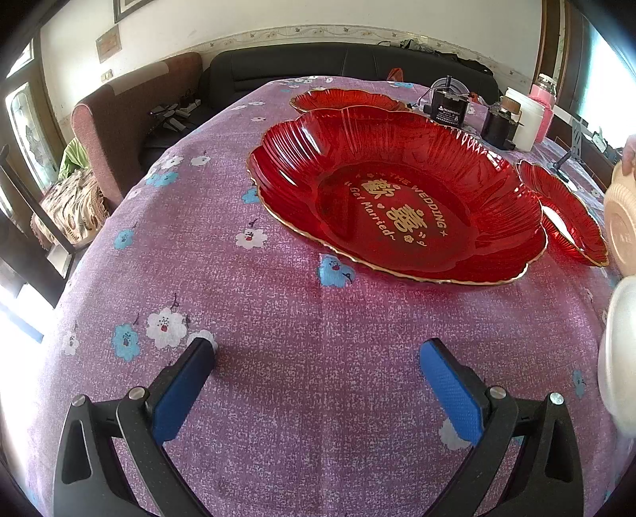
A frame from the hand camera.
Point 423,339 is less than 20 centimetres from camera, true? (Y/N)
Y

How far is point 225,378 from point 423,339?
approx. 101 millimetres

